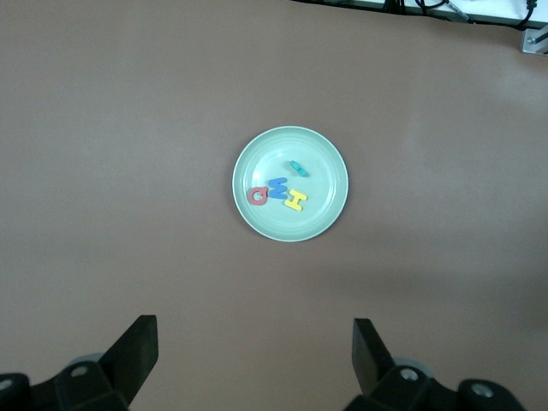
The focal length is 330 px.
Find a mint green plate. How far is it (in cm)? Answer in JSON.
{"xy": [265, 160], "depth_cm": 59.1}
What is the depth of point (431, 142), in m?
0.598
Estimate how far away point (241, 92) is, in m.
0.590
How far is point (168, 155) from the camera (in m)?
0.595
